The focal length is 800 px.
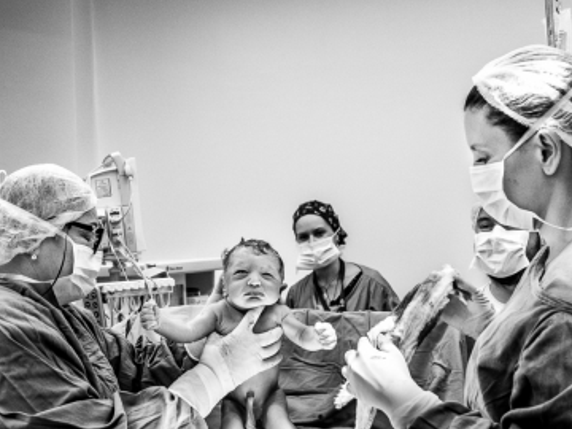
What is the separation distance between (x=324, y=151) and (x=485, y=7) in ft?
4.28

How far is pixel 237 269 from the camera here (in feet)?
9.23

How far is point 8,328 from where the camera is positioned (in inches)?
67.3

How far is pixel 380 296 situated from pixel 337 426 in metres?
1.29

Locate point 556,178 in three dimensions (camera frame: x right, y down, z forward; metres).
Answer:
(0.48, -0.06, 1.42)

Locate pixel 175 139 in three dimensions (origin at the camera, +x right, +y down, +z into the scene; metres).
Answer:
(-0.75, -0.51, 5.35)

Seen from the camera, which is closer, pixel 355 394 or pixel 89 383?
pixel 355 394

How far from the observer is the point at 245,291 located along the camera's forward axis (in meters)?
2.77

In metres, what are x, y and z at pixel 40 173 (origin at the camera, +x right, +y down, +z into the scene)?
(-0.65, -0.11, 2.07)

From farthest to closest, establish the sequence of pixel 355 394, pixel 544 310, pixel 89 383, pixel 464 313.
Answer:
1. pixel 464 313
2. pixel 89 383
3. pixel 355 394
4. pixel 544 310

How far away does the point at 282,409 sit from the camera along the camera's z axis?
266cm

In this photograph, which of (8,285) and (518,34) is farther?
(518,34)

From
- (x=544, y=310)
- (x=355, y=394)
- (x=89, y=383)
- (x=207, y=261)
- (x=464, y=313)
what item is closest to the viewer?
(x=544, y=310)

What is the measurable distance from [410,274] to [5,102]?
298 centimetres

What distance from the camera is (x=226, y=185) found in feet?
17.2

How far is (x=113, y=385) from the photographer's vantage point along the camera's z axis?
202 centimetres

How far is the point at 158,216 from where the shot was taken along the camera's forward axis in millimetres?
5360

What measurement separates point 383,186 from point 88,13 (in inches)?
94.9

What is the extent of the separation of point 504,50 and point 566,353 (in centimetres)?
387

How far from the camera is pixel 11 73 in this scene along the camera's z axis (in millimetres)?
5447

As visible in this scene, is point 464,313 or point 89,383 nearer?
point 89,383

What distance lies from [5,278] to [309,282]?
7.61 ft

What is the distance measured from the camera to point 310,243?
154 inches
